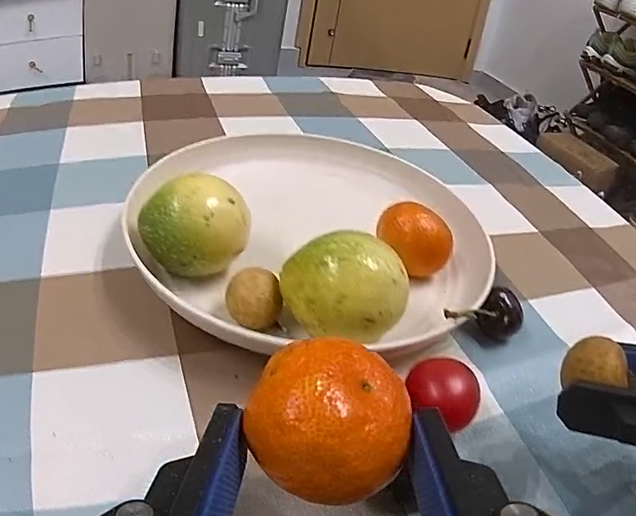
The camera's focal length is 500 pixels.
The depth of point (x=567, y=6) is 205 centimeters.
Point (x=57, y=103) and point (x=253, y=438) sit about 45 centimeters from each other.
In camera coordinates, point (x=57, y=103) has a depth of 43 centimeters.
